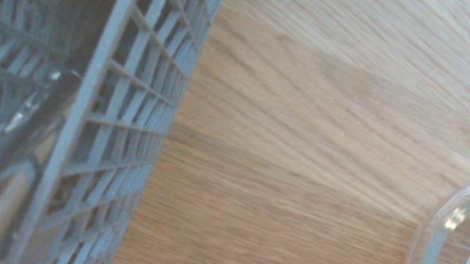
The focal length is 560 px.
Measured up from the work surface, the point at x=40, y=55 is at 0.7in.
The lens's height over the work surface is 9.4in.
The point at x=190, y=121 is 0.0in above the work surface.
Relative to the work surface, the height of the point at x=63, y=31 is 0.6in.
